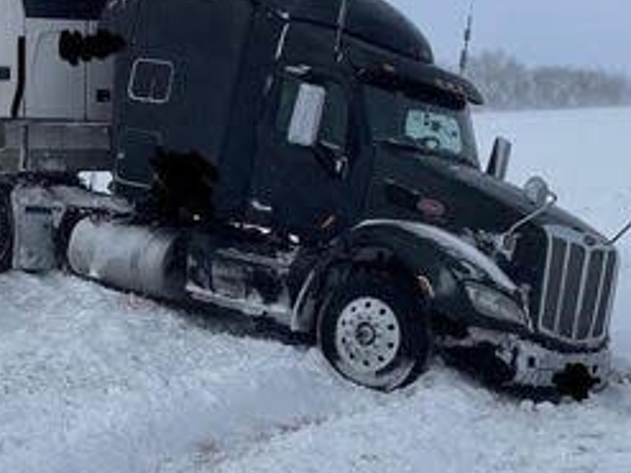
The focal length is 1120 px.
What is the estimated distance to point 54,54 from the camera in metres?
11.9

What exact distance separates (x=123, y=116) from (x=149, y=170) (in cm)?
70

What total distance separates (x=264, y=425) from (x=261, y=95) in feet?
11.2

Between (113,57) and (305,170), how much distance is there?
10.3ft

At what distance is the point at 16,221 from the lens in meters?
11.7

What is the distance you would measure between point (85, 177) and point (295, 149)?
497 centimetres

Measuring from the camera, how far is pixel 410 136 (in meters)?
9.29

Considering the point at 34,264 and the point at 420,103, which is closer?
the point at 420,103

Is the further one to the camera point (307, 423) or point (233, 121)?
point (233, 121)

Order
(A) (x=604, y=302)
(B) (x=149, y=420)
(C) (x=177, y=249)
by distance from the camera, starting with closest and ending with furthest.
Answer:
(B) (x=149, y=420) → (A) (x=604, y=302) → (C) (x=177, y=249)

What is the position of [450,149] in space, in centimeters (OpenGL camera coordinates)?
(112, 74, -960)

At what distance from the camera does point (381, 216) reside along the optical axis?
8.96 m

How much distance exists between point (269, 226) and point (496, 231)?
81.9 inches

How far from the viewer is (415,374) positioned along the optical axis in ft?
27.2

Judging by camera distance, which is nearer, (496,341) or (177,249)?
(496,341)

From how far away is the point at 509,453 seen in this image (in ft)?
23.4

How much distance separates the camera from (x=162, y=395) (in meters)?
7.52

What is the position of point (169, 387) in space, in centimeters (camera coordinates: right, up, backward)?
(-101, -104, -773)

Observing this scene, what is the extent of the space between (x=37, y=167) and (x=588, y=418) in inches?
258

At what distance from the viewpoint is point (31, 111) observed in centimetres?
1185

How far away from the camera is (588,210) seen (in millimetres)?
19526

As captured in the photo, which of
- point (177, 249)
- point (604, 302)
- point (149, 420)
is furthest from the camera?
point (177, 249)

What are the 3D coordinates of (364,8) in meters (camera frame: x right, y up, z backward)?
(0.41, 1.97, -9.70)
